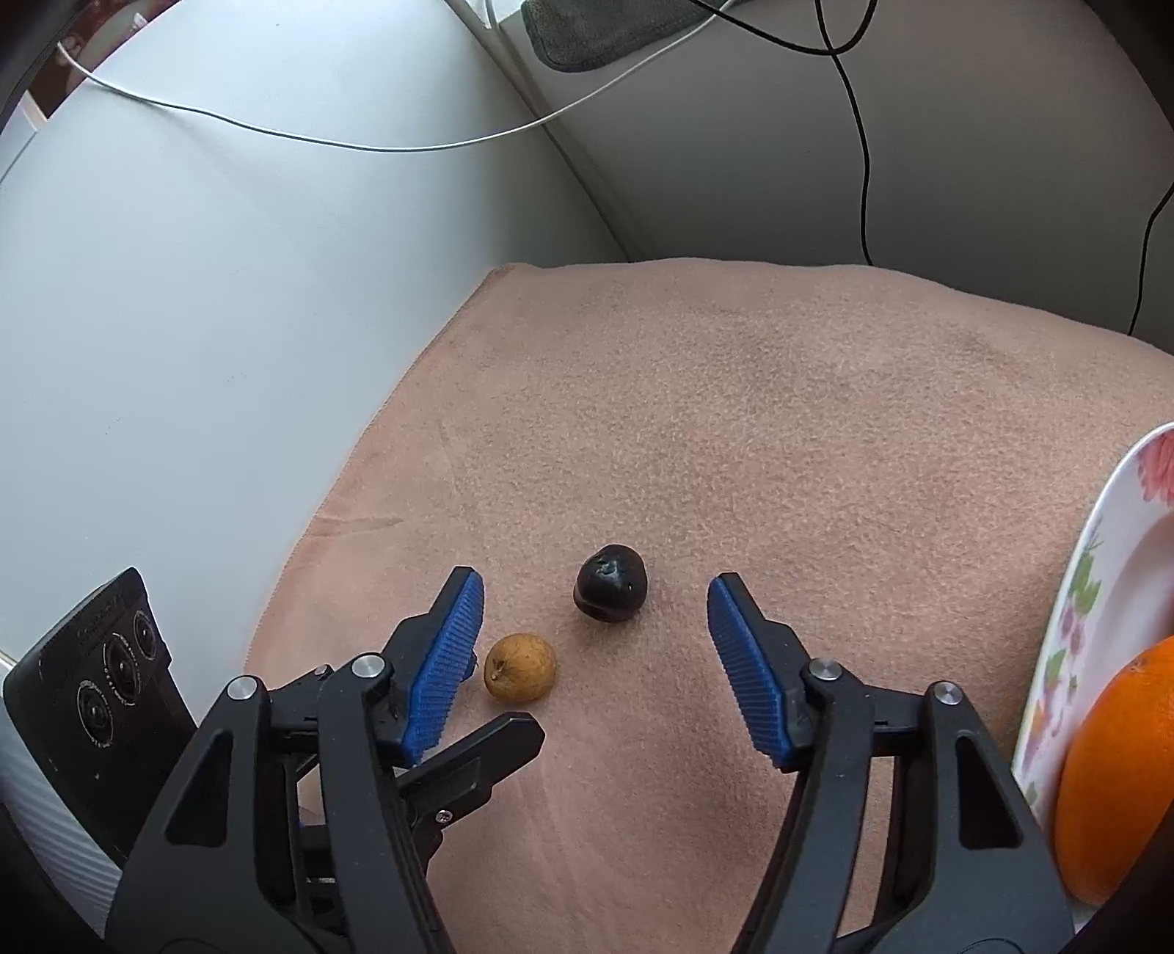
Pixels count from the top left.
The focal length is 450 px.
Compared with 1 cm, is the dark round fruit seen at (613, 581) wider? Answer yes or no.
yes
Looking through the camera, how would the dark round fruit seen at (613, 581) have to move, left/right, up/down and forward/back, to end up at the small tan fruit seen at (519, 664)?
3.1 cm to the left, 3.1 cm down, 0.3 cm forward
